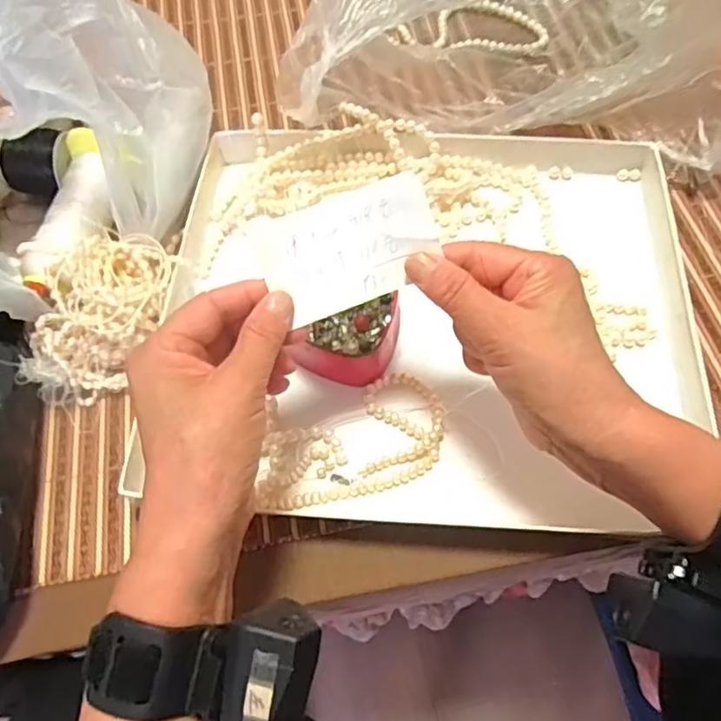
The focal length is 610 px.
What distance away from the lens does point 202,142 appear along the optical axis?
1.516 ft

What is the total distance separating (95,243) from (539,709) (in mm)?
703

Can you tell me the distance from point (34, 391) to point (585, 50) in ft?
1.748

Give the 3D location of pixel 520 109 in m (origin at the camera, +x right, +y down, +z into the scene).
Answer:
(0.128, -0.200, 0.490)

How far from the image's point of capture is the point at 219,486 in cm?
25.7

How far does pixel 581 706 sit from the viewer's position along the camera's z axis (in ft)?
2.367

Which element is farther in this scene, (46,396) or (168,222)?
(168,222)

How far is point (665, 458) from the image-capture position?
26.9 cm

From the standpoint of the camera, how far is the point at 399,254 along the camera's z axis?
0.310 meters

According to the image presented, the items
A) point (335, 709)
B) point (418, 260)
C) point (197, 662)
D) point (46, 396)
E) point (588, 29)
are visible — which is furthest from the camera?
point (335, 709)

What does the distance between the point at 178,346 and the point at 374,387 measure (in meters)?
0.146

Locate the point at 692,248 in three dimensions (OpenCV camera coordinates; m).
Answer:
(0.239, -0.080, 0.443)

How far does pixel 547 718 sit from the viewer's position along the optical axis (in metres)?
0.725

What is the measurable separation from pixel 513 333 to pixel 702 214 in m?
0.268

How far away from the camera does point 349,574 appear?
34.9 centimetres

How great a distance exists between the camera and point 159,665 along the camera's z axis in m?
0.245

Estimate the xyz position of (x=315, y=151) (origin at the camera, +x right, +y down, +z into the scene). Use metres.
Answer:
(-0.035, -0.164, 0.482)

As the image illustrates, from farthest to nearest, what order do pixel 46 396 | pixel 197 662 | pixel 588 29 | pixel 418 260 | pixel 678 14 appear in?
pixel 588 29 → pixel 678 14 → pixel 46 396 → pixel 418 260 → pixel 197 662

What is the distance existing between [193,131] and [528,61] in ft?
1.005

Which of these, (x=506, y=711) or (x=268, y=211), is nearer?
(x=268, y=211)

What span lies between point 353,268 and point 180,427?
11.6 cm

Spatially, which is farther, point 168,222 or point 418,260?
point 168,222

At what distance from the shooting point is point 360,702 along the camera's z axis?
0.725 meters
